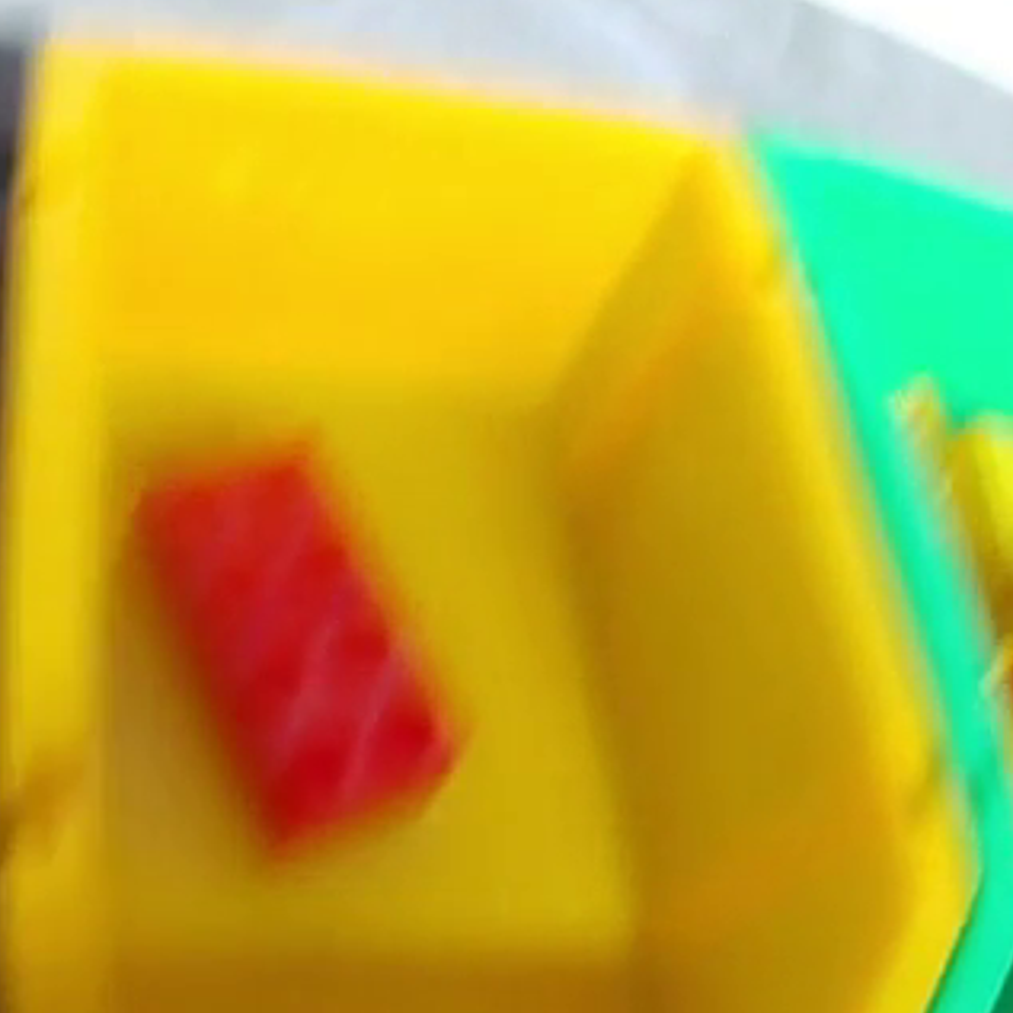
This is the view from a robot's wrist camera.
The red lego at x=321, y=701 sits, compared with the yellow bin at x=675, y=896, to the left in the photo.
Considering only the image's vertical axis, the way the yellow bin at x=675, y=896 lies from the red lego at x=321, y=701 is down.
